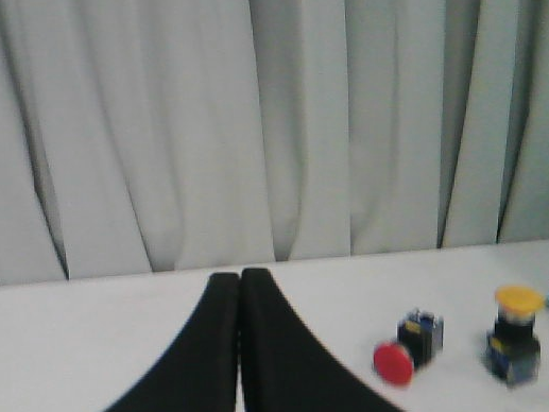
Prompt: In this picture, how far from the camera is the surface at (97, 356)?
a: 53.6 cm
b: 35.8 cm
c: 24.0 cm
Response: a

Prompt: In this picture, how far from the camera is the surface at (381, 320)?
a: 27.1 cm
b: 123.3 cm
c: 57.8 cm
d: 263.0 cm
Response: c

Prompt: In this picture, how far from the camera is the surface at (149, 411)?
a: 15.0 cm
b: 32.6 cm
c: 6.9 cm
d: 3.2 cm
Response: c

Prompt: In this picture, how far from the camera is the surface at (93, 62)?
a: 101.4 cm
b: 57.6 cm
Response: b

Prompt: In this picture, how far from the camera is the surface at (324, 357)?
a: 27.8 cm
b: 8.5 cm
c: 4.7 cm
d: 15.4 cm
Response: b

